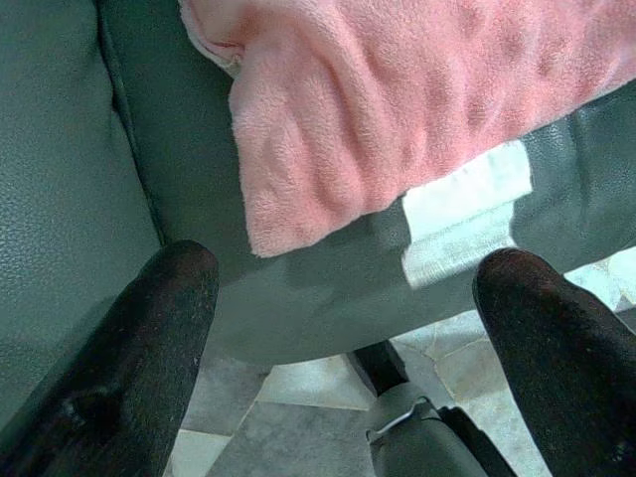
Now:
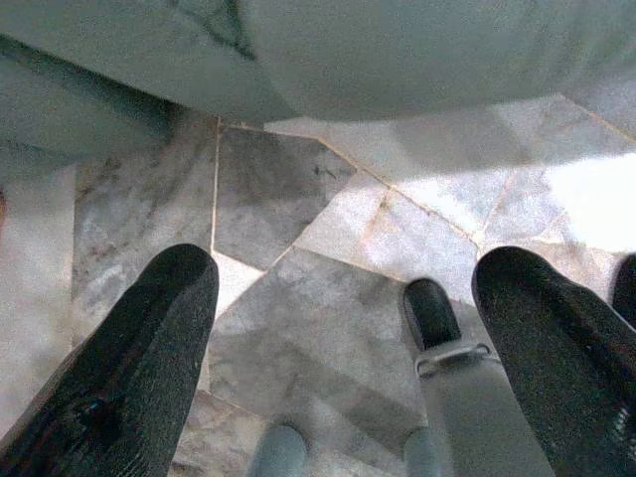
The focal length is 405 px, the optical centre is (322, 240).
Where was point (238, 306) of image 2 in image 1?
out of view
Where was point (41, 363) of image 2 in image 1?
out of view
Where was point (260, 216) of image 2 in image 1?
[216, 378]
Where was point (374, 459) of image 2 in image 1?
out of view
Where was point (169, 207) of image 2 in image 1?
hidden
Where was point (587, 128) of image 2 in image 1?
hidden
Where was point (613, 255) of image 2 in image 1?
hidden
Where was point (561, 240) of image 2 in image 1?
hidden
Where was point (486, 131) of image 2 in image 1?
hidden
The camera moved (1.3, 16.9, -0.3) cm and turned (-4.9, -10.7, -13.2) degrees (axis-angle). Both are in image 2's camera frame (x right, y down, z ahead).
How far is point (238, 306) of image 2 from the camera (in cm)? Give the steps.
Match in image 1: out of view, so can't triangulate
Depth by eye: about 67.8 cm
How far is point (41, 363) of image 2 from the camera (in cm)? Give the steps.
Match in image 1: out of view, so can't triangulate
Depth by eye: about 77.0 cm
